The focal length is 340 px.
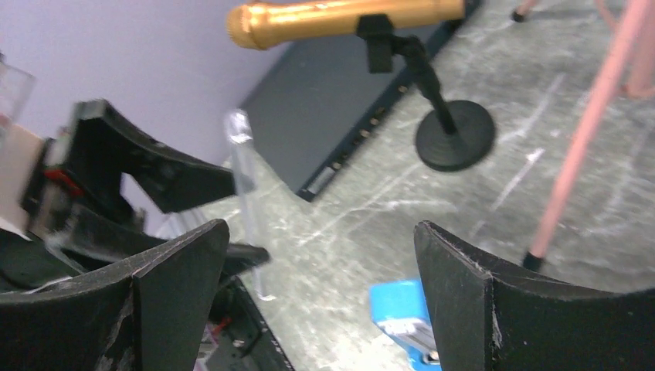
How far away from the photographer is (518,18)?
487 millimetres

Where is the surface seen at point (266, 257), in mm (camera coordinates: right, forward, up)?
(-46, 229, -50)

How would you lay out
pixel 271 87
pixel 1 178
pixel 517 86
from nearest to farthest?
pixel 1 178
pixel 517 86
pixel 271 87

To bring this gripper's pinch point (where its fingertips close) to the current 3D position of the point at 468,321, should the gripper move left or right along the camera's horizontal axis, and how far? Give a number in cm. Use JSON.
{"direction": "right", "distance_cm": 4.3}

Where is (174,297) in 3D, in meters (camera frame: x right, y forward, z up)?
(-0.048, 0.100, -0.034)

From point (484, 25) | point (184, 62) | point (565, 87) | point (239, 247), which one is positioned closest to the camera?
point (239, 247)

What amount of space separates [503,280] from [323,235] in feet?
1.501

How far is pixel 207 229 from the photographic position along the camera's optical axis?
0.423 feet

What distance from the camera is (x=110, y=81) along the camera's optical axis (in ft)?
1.848

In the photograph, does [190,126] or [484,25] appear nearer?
[484,25]

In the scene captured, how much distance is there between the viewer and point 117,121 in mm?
209

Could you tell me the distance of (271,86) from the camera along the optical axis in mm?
685

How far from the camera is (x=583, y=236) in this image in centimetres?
35.3

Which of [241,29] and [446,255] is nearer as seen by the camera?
[446,255]

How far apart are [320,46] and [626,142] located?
50.2 cm

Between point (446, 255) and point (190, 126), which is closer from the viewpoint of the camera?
point (446, 255)

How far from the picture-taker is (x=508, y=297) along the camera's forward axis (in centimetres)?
7.0

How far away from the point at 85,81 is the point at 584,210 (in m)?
0.731

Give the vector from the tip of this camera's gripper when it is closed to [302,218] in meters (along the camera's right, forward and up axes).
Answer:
(-0.046, 0.412, -0.039)

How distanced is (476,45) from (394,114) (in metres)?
0.162

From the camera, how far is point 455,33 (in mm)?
546

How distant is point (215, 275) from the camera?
5.30 inches

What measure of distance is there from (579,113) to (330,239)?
14.42 inches

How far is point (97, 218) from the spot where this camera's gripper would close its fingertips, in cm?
10.8

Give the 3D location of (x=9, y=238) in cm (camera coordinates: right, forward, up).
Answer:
(-16.6, 17.0, -2.8)

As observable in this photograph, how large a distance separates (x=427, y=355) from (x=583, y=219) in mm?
223

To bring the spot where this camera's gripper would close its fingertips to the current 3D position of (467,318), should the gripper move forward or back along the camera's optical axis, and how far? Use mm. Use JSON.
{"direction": "back", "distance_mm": 58}
